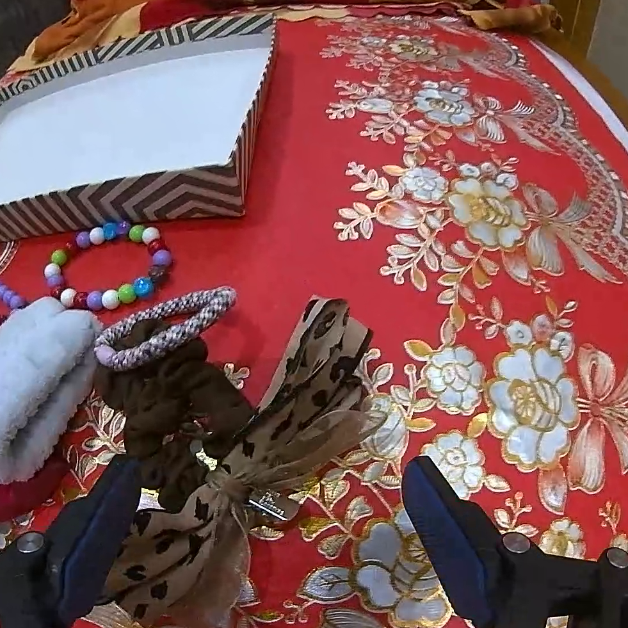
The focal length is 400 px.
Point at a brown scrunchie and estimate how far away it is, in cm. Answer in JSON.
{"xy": [173, 401], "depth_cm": 14.1}
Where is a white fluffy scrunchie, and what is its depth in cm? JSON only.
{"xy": [13, 404], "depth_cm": 12.7}
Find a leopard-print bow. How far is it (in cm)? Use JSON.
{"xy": [180, 565], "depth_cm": 11.5}
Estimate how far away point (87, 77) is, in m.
0.302
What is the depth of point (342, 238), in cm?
18.3
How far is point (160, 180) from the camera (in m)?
0.170
